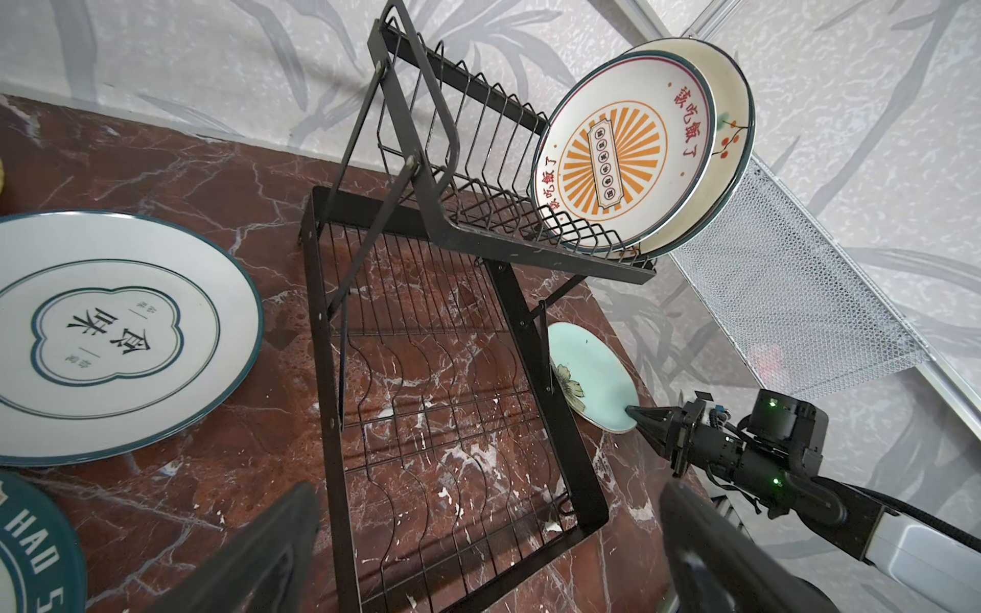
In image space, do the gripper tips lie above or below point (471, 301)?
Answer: below
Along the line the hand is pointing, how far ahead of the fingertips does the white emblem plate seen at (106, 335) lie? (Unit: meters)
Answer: approximately 0.168 m
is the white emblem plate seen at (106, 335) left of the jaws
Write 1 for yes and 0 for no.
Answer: 1
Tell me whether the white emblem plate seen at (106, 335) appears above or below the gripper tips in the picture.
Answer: above
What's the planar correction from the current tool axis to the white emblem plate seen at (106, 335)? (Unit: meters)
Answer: left 0.300 m, down 0.054 m
